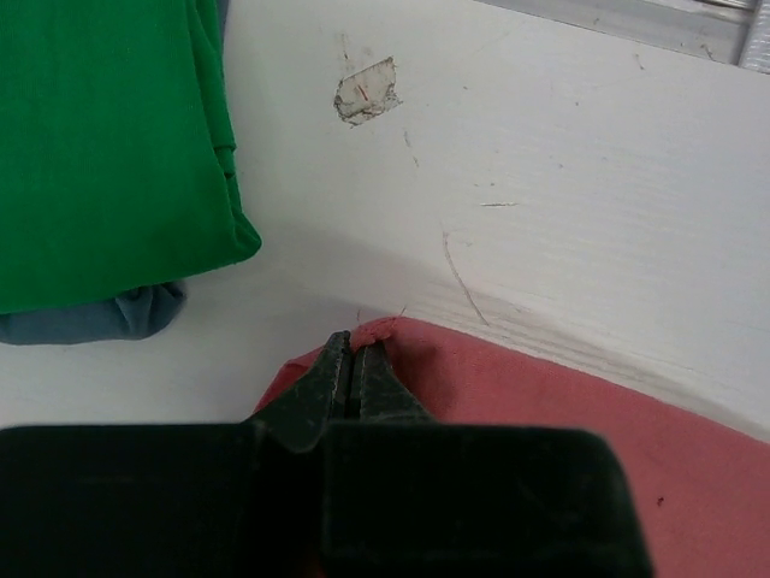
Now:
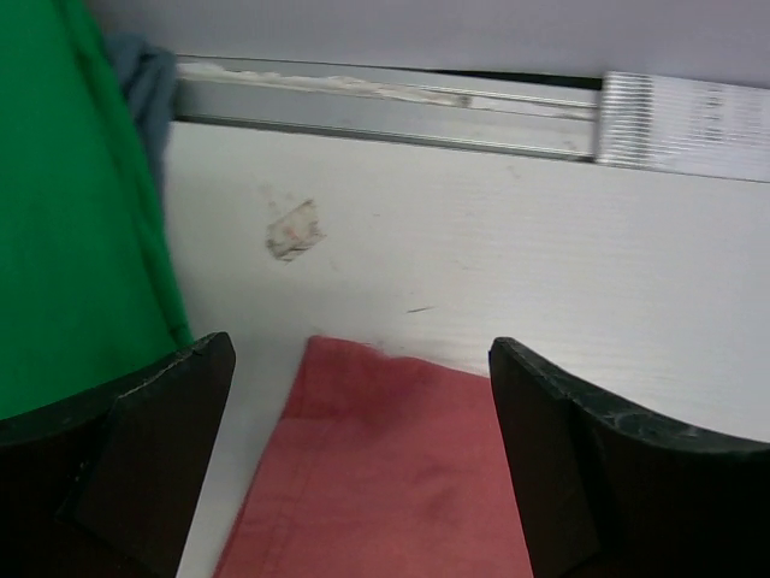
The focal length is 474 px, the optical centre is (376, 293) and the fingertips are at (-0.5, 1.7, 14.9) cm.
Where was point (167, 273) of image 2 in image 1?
[220, 85]
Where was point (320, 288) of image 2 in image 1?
[387, 161]
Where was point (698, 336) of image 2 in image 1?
out of view
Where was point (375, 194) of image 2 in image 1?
[469, 63]
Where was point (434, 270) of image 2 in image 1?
[524, 163]
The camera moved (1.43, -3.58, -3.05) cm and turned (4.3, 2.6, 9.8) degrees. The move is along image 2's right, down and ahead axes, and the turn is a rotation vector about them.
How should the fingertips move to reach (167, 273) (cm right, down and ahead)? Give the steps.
Match in image 1: (220, 85)
Lens distortion: small
With the camera's turn undone = (220, 85) rotated by (-4.3, -2.6, -9.8) degrees = (170, 153)
Parallax in y = 153 - 273 = -120 px
Pixels from centre = 153 - 293 = -140 px
Depth = (focal length · move down - pixels from centre · move ahead) / parallax = (474 · (-3.58) - (-140) · (-3.05)) / (-120) = (-1696.92 - 427) / (-120) = -2123.92 / (-120) = 17.7 cm
Right of the camera = (x - centre x) · depth / focal length = (167 - 376) · 17.7 / 474 = -7.8 cm
Down from the camera = (y - centre y) · depth / focal length = (273 - 293) · 17.7 / 474 = -0.7 cm
From the fingertips = (right, down, depth) - fingertips = (-7.8, -0.7, 17.7) - (-0.5, 1.7, 14.9) = (-7.3, -2.4, 2.8) cm
Would the fingertips close on that exact spot? no
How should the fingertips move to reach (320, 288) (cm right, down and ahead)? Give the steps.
Match in image 1: (387, 161)
Lens distortion: small
With the camera's turn undone = (387, 161) rotated by (-4.3, -2.6, -9.8) degrees = (346, 200)
Parallax in y = 200 - 288 = -88 px
Pixels from centre = 200 - 293 = -93 px
Depth = (focal length · move down - pixels from centre · move ahead) / parallax = (474 · (-3.58) - (-93) · (-3.05)) / (-88) = (-1696.92 - 283.65) / (-88) = -1980.57 / (-88) = 22.5 cm
Right of the camera = (x - centre x) · depth / focal length = (320 - 376) · 22.5 / 474 = -2.7 cm
Down from the camera = (y - centre y) · depth / focal length = (288 - 293) · 22.5 / 474 = -0.2 cm
From the fingertips = (right, down, depth) - fingertips = (-2.7, -0.2, 22.5) - (-0.5, 1.7, 14.9) = (-2.2, -1.9, 7.6) cm
Would the fingertips close on that exact spot? no
